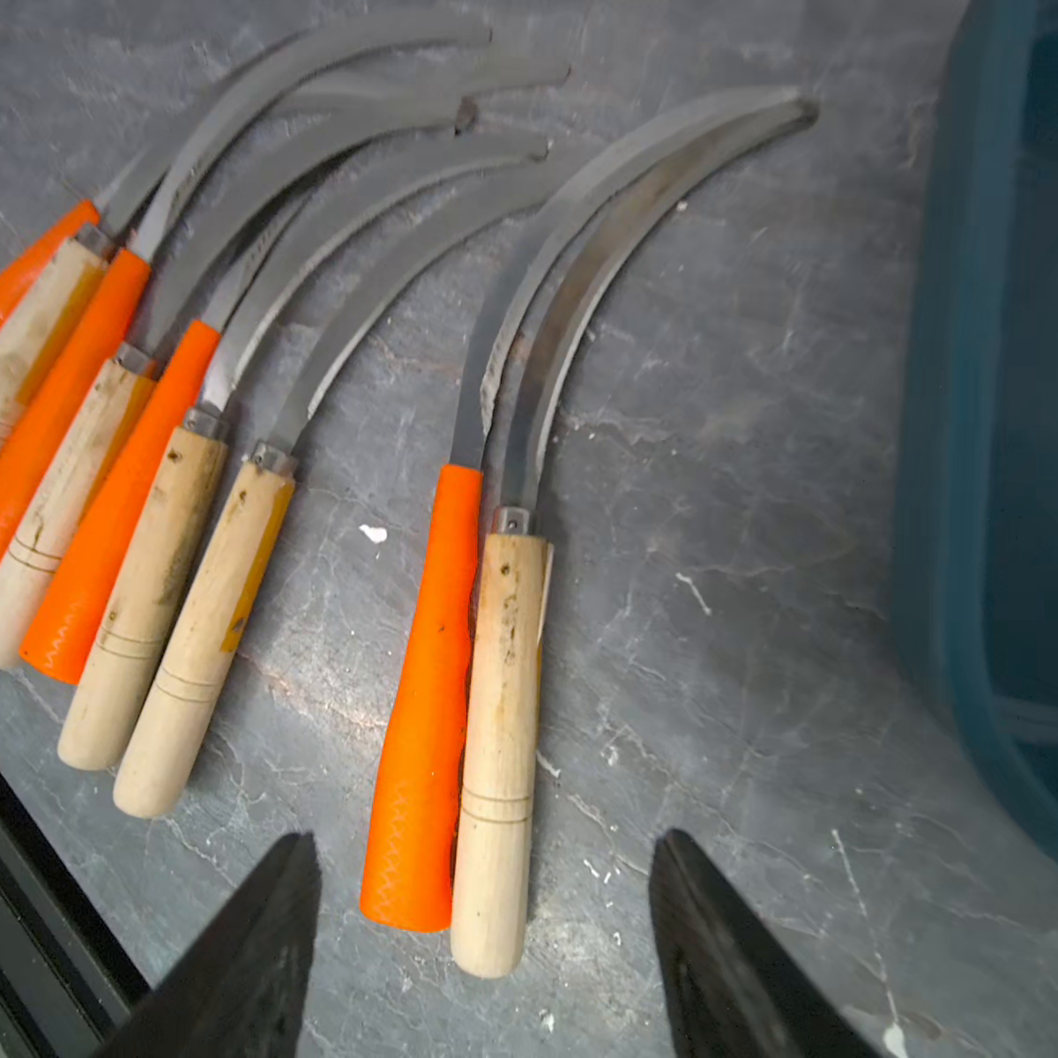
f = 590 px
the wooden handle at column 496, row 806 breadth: 2.2 cm
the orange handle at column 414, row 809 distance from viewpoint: 19.6 cm
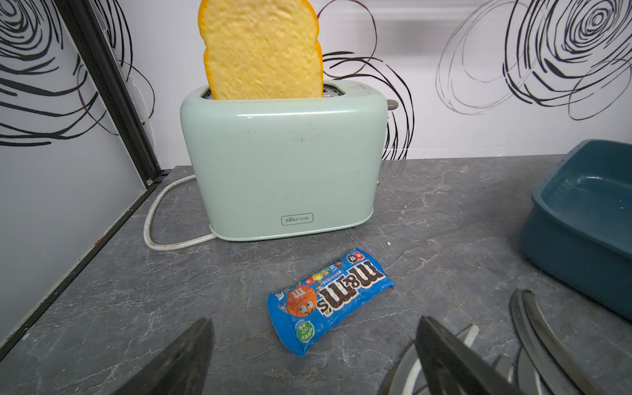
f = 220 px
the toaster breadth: 20.5 cm
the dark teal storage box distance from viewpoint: 21.2 cm
